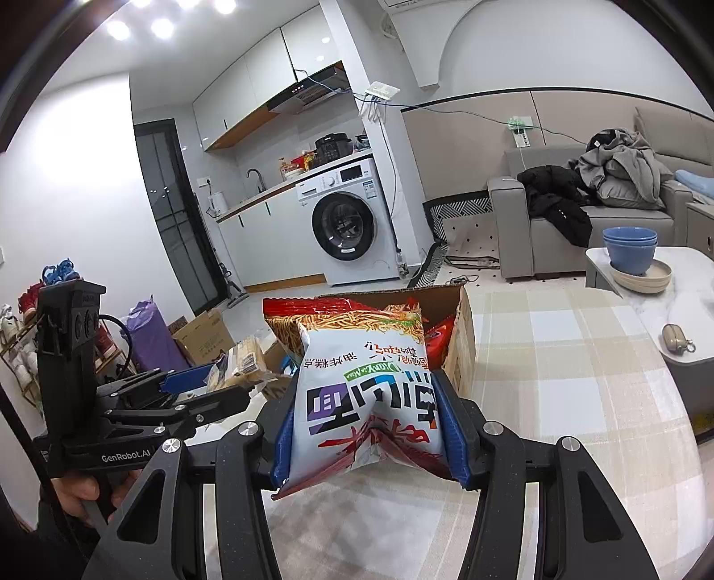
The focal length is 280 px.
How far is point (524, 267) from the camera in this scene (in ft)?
4.65

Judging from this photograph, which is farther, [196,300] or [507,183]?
[196,300]

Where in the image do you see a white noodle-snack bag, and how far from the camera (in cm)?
(366, 384), 9.2 cm

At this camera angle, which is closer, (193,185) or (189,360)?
(189,360)

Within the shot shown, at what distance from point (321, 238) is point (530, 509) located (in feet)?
7.02

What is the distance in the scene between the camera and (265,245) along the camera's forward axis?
8.227ft

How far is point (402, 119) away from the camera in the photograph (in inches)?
73.25

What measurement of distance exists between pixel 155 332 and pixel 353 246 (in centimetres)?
150.8

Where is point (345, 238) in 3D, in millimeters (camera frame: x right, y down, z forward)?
(-196, -563, 2117)

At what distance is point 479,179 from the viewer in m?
1.93

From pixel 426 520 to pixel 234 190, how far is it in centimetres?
341.9

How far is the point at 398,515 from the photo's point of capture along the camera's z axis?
19.5 centimetres

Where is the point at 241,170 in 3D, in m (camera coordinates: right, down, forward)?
(-1.525, -1.640, 2.673)

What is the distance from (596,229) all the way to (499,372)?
1.44m

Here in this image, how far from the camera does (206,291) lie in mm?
2649

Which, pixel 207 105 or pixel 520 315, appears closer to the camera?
pixel 520 315

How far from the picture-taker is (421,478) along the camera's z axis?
0.738ft

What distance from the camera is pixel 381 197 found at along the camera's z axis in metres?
1.84
